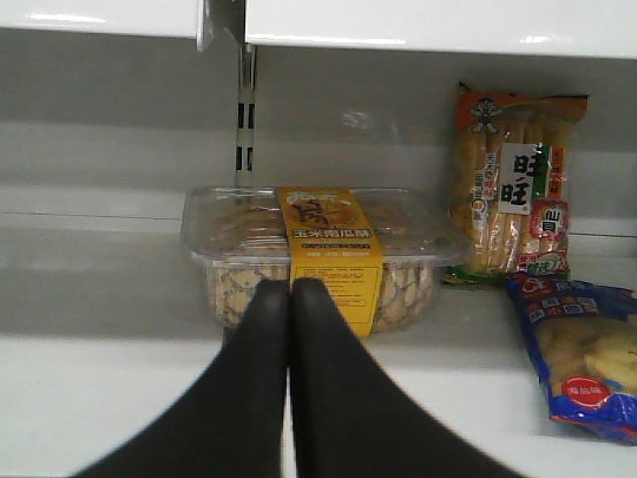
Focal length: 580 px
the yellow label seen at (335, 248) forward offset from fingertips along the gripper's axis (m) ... 0.301
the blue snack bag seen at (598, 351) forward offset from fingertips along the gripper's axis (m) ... 0.257
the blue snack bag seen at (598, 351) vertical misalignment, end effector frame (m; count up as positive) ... -0.207
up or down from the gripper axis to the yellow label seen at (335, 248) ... down
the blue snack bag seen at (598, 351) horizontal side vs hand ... right
